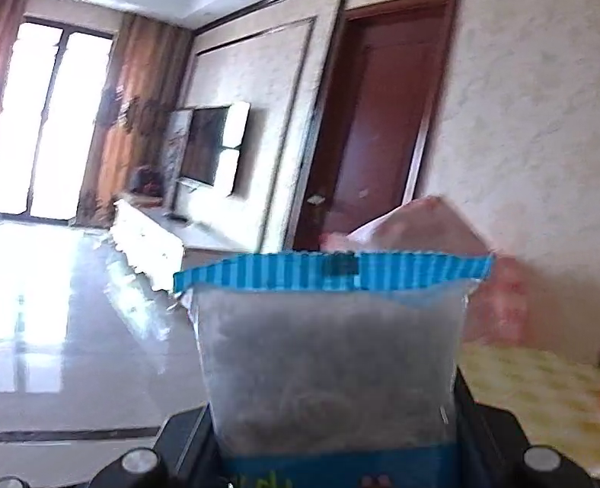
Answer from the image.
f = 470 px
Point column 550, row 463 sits 3 in from the camera.
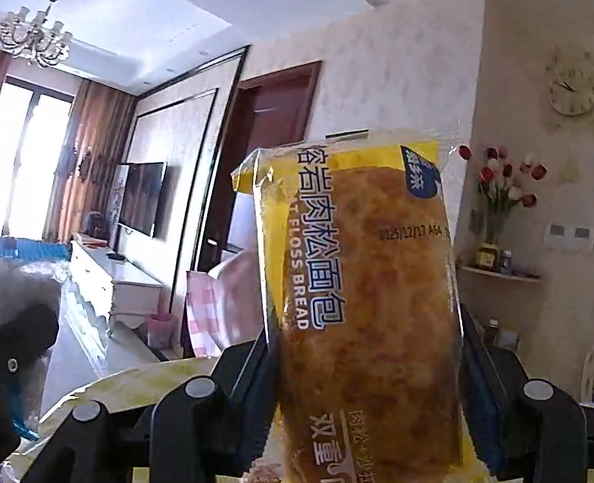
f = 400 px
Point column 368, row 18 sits 79 in from the camera.
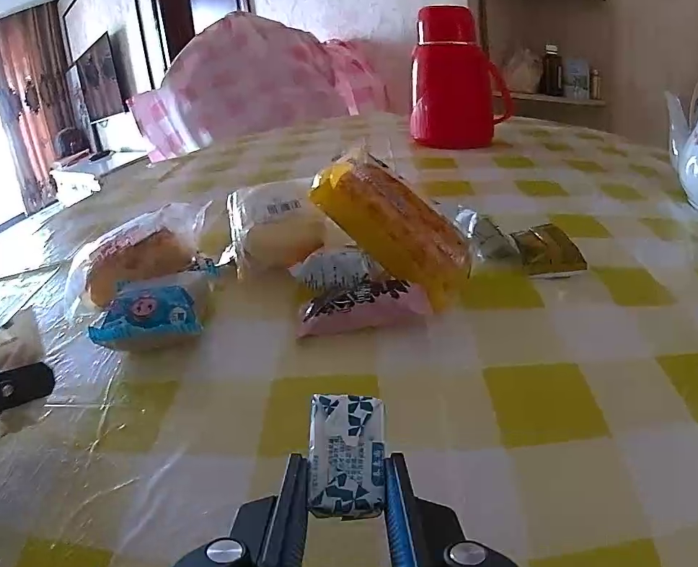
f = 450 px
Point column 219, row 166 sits 28 in from the camera.
